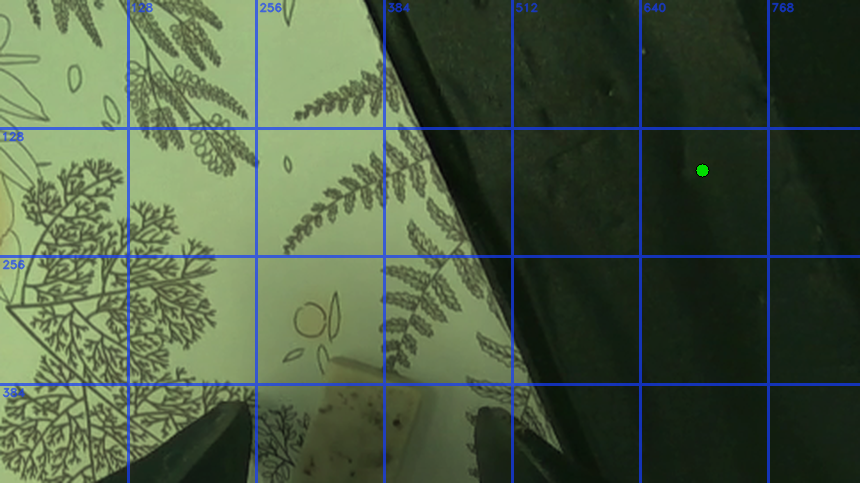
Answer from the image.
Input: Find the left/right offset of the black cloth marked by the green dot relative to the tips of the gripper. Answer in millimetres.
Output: 71 millimetres to the right
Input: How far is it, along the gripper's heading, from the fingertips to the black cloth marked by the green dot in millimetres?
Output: 37 millimetres
